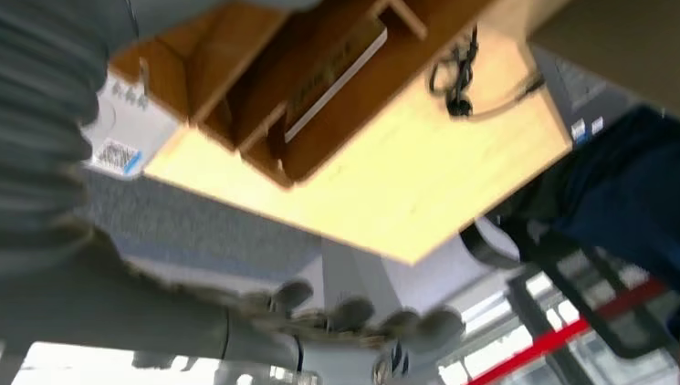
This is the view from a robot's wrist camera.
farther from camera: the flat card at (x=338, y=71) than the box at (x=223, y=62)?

No.

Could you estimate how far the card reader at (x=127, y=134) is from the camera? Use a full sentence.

The card reader at (x=127, y=134) appears at a camera distance of 0.265 meters.

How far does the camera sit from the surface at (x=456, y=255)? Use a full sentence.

From the lens, the surface at (x=456, y=255) is about 2.422 meters away.

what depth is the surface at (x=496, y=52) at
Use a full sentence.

The distance from the camera to the surface at (x=496, y=52) is 0.364 meters.

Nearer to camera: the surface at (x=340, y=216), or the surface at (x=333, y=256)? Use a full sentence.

Between the surface at (x=340, y=216) and the surface at (x=333, y=256), the one closer to the camera is the surface at (x=340, y=216).

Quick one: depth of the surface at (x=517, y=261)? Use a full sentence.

From where the picture was taken, the surface at (x=517, y=261) is about 1.000 meters away.

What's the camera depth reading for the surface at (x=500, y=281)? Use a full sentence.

In this image, the depth of the surface at (x=500, y=281) is roughly 2.791 meters.

